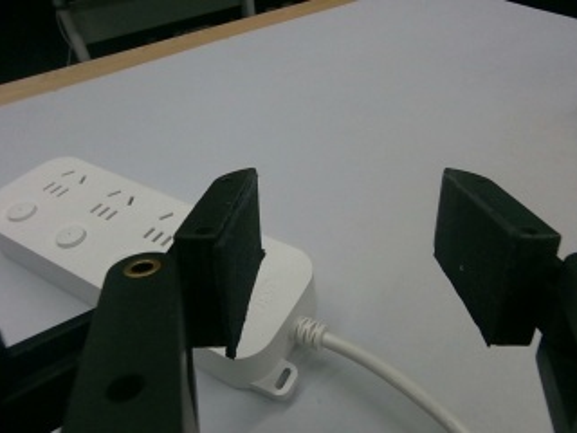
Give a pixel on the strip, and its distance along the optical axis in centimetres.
134,244, 22 cm
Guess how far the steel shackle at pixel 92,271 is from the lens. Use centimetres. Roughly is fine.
not in the image
